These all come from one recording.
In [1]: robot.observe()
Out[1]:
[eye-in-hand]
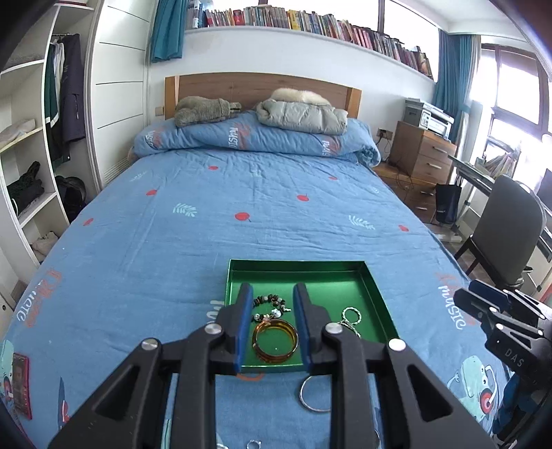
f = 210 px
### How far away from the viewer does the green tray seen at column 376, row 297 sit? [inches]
approximately 15.2 inches

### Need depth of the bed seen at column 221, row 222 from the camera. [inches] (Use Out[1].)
approximately 22.8 inches

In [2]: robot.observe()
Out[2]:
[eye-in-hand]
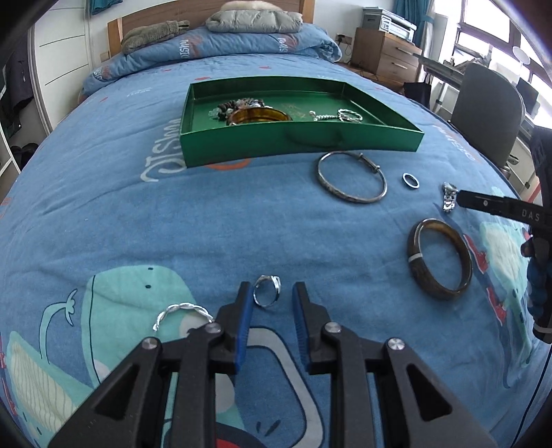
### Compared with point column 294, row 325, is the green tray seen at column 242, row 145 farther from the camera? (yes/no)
yes

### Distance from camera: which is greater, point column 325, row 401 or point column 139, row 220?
point column 139, row 220

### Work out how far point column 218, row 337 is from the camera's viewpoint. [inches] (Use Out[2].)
approximately 2.9 inches

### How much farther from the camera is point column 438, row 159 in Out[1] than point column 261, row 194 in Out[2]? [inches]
46.0 inches

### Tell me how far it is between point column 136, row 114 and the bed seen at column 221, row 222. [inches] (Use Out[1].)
approximately 58.4 inches

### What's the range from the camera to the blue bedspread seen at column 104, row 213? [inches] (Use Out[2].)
approximately 5.7 inches

